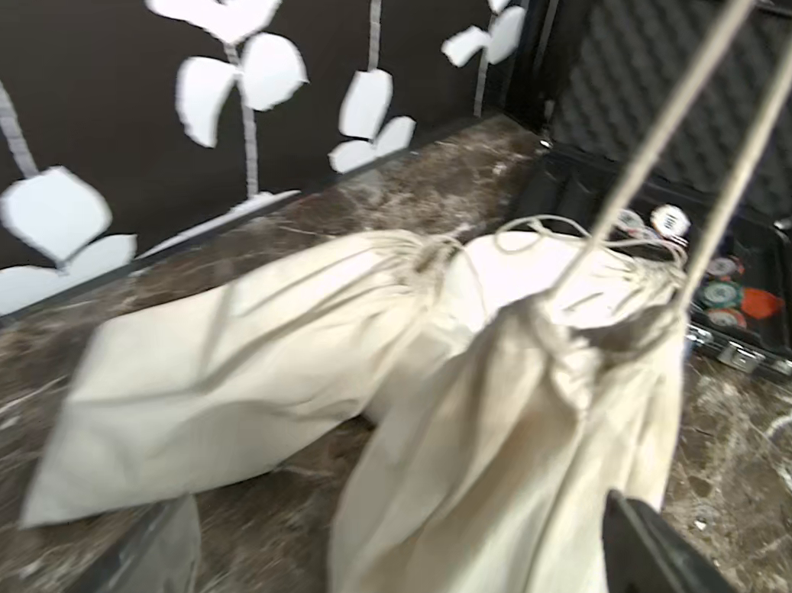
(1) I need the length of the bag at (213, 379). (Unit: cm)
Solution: Roughly 27.1 cm at its longest.
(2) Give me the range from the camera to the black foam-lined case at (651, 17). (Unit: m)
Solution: Maybe 0.576 m.
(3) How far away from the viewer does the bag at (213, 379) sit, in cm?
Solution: I'd estimate 33.6 cm.
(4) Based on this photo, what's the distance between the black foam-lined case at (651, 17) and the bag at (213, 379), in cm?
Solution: About 56.7 cm, straight-line.
